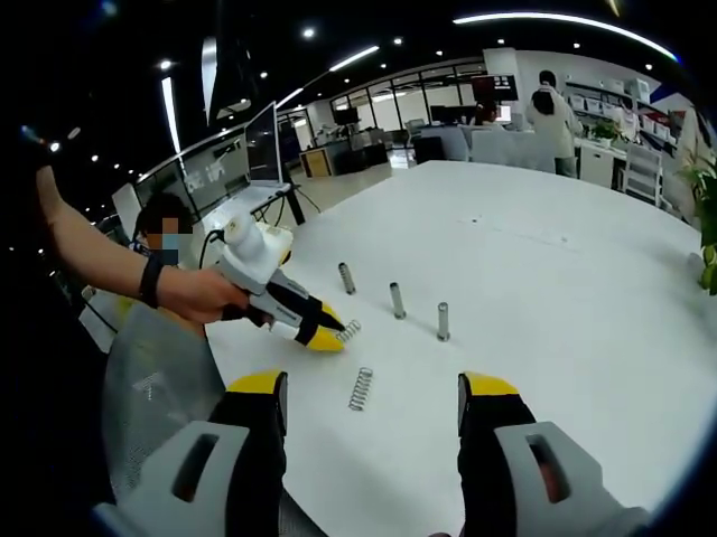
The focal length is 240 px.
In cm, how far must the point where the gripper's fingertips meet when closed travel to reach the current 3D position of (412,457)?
13.4

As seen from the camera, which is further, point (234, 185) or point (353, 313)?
point (234, 185)

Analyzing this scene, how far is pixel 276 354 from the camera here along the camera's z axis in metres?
0.327

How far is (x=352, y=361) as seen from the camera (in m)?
0.290

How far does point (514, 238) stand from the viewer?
1.379 feet

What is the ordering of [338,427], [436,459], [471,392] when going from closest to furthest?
[471,392] < [436,459] < [338,427]

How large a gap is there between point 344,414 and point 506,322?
236mm

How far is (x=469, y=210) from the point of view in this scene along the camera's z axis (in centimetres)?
56.0

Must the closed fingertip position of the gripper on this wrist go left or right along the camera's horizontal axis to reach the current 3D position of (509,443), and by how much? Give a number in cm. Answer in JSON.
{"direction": "right", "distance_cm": 3.5}

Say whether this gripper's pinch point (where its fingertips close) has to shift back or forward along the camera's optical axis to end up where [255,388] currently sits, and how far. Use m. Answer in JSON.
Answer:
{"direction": "back", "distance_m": 0.042}

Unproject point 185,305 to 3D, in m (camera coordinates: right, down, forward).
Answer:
(-0.208, 0.037, 0.210)

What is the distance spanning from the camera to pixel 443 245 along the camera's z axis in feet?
1.497

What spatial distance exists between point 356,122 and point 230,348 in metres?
5.342

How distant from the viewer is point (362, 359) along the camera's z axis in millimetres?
291

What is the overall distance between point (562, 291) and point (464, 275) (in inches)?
6.87

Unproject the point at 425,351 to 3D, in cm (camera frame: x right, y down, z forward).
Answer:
(7.0, 9.7, 27.8)

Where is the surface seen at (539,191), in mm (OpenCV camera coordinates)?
(548, -263, 586)

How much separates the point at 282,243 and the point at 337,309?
169 mm

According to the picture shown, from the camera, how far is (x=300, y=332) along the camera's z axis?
27.0cm

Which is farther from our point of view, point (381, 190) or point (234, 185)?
point (234, 185)

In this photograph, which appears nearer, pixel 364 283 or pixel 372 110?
pixel 364 283

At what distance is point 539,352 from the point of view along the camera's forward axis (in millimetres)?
224

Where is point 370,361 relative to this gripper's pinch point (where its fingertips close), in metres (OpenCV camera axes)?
(-0.002, 0.050, 0.160)

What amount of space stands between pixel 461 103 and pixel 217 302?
6359mm

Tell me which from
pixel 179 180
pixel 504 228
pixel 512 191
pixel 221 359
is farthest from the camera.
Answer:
pixel 179 180

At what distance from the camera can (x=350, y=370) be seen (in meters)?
0.280

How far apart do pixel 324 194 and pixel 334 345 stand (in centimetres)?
376.4
